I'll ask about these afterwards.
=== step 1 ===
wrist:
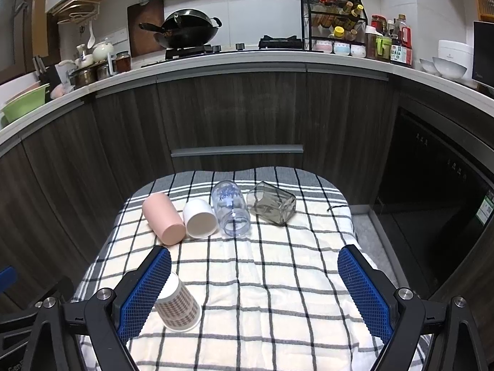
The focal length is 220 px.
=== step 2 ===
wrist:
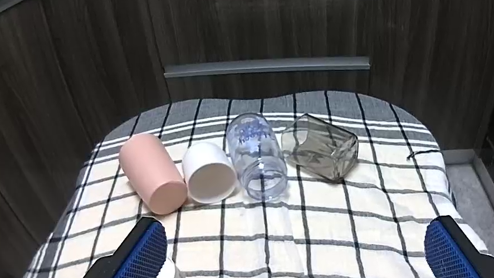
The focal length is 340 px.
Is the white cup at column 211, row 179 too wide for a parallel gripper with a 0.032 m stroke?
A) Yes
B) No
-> A) Yes
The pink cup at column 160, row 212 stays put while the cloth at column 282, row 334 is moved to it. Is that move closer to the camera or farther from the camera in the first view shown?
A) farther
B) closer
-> A) farther
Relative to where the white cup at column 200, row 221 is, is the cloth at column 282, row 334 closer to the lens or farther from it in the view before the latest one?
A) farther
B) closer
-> B) closer
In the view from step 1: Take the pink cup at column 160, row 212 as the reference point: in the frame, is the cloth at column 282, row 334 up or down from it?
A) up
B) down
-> B) down
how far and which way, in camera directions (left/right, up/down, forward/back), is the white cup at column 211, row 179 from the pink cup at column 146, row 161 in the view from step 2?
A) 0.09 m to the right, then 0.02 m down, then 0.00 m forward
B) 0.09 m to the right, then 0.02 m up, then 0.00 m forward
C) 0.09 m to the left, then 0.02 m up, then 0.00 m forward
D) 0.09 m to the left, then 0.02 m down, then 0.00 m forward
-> A) 0.09 m to the right, then 0.02 m down, then 0.00 m forward
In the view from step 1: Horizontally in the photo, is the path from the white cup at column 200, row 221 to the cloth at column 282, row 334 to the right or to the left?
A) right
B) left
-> A) right
